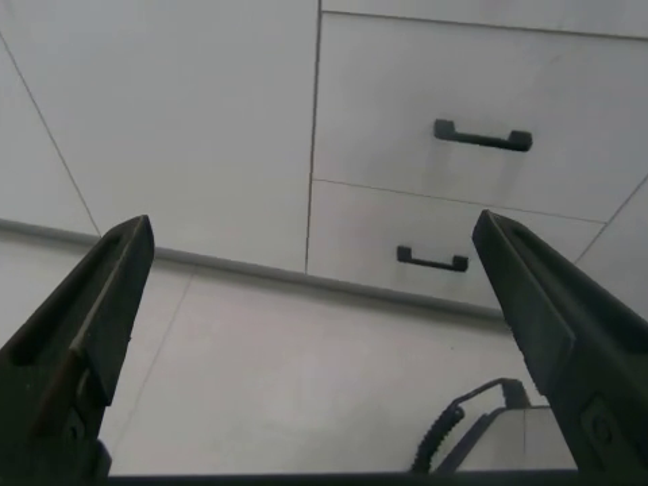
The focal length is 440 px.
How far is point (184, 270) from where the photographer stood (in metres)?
0.870

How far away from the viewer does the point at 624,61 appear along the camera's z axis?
429mm

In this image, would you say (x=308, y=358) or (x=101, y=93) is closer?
(x=101, y=93)

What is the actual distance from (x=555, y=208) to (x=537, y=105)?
0.498ft

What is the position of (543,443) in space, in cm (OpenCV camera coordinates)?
(23.3, 21.5, 48.6)

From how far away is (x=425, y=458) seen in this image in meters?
0.634

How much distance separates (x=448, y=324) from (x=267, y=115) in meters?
0.537

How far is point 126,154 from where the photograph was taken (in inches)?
23.72

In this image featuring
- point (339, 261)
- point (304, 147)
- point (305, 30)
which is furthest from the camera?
point (339, 261)

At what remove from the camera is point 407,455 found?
69.1 cm

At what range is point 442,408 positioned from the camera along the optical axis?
74.6 centimetres

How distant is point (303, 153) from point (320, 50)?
5.23 inches

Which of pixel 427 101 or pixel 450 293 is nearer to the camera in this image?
pixel 427 101

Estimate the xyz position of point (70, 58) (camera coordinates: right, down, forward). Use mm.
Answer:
(-304, -222, 501)

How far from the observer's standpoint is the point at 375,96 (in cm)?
48.8

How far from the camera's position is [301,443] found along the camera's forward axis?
684 mm

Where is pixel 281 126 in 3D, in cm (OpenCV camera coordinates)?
(-5.3, -14.1, 53.2)

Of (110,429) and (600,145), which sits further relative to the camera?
(110,429)

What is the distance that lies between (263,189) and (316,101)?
15.7cm

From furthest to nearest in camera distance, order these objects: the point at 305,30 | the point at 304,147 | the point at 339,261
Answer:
1. the point at 339,261
2. the point at 304,147
3. the point at 305,30

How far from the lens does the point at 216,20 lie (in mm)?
448

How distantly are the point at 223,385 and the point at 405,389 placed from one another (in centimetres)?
30.9

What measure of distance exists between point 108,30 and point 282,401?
586mm
